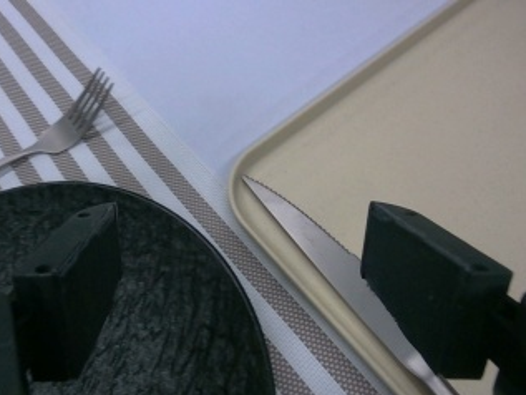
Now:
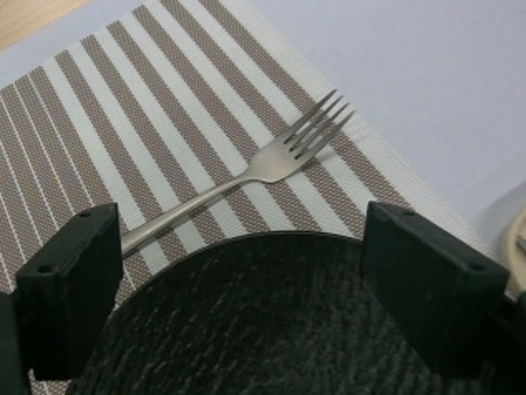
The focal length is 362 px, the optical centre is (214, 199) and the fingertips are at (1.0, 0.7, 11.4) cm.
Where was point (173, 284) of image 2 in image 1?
out of view
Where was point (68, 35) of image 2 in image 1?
out of view
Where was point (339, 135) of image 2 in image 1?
[119, 110]
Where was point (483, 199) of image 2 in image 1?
[227, 152]
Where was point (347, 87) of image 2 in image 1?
[126, 70]
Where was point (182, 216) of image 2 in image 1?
out of view
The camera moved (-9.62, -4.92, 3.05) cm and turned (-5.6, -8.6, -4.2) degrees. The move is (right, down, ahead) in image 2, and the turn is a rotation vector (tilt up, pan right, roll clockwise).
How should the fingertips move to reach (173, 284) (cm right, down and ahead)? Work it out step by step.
In image 1: out of view, so can't triangulate
Depth ≈ 17.5 cm
Right of the camera = (x - centre x) * depth / focal length = (173 - 214) * 17.5 / 362 = -2.0 cm
Down from the camera = (y - centre y) * depth / focal length = (284 - 199) * 17.5 / 362 = 4.1 cm
Offset = (right, down, depth) - fingertips = (-2.0, 4.1, 17.5) - (1.0, 0.7, 11.4) = (-3.0, 3.4, 6.1) cm
Would closing now pinch that exact spot? no
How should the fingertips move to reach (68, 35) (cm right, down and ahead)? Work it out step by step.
In image 1: out of view, so can't triangulate
Depth ≈ 28.4 cm
Right of the camera = (x - centre x) * depth / focal length = (68 - 214) * 28.4 / 362 = -11.5 cm
Down from the camera = (y - centre y) * depth / focal length = (35 - 199) * 28.4 / 362 = -12.9 cm
Offset = (right, down, depth) - fingertips = (-11.5, -12.9, 28.4) - (1.0, 0.7, 11.4) = (-12.5, -13.6, 17.0) cm
Would closing now pinch that exact spot? no
